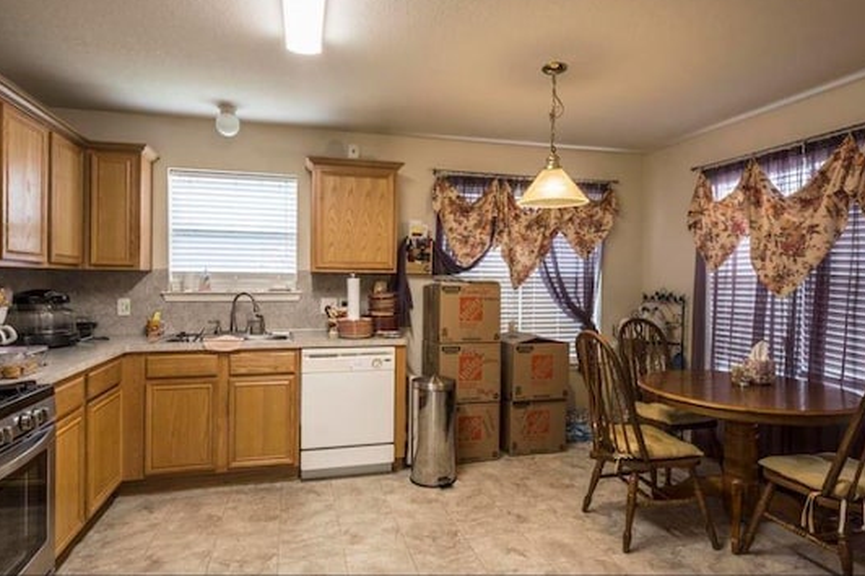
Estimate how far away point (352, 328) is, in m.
3.732
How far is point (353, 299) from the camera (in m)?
3.797
